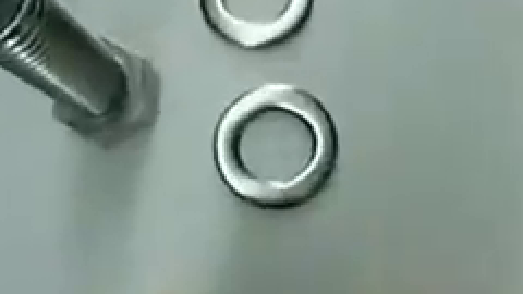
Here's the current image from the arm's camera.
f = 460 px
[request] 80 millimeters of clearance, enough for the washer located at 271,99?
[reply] yes
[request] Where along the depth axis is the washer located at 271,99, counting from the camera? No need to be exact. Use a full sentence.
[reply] The range from the camera to the washer located at 271,99 is 140 millimeters.
